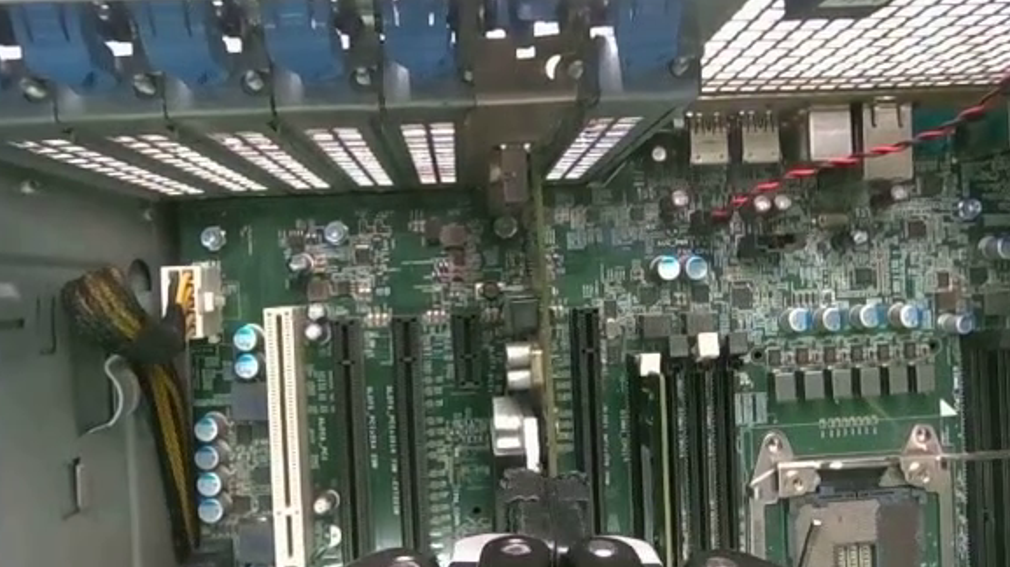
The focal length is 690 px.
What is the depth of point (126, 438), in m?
0.205
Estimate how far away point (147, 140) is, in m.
0.147
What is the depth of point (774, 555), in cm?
24.4
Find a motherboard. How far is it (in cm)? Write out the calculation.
Position in the image: (744, 375)
Endpoints: (192, 362), (969, 376)
Span in pixels = √((969 − 192)² + (376 − 362)²) = 777 px
Physical span ≈ 27.7 cm
Distance = focal length × physical span / span in pixels = 690 × 27.7 / 777 = 24.6 cm
